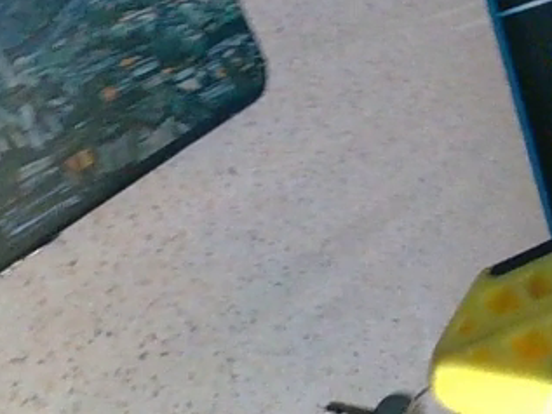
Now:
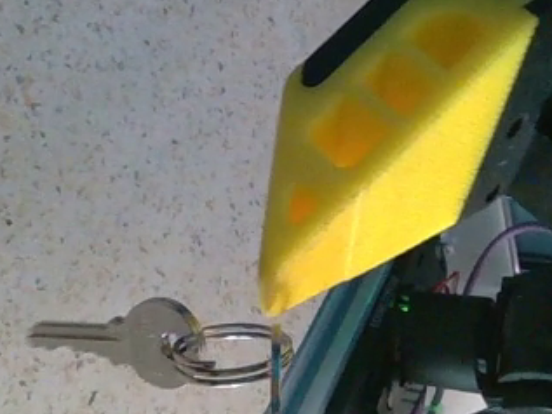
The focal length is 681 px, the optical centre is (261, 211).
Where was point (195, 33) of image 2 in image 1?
[339, 330]
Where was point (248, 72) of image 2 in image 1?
[375, 357]
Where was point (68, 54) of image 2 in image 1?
[257, 344]
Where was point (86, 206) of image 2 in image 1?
out of view
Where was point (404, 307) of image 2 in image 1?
out of view
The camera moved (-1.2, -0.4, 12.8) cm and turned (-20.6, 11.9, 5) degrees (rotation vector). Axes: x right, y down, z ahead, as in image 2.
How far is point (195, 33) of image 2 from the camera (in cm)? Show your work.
In image 1: (339, 330)
Lens distortion: small
With the camera's turn undone = (339, 330) rotated by (20.6, -11.9, -5) degrees = (195, 81)
Shift in y = 81 - 33 = 48 px
Pixels from centre = 81 - 211 = -130 px
Depth = (focal length * move down - pixels from centre * move ahead) / shift = (681 * (-0.4) - (-130) * 12.8) / 48 = (-272.4 - (-1664)) / 48 = 1391.6 / 48 = 29.0 cm
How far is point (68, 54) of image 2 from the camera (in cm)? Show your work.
In image 1: (257, 344)
Lens distortion: small
With the camera's turn undone = (257, 344) rotated by (20.6, -11.9, -5) degrees = (113, 102)
Shift in y = 102 - 54 = 48 px
Pixels from centre = 102 - 211 = -109 px
Depth = (focal length * move down - pixels from centre * move ahead) / shift = (681 * (-0.4) - (-109) * 12.8) / 48 = (-272.4 - (-1395.2)) / 48 = 1122.8 / 48 = 23.4 cm
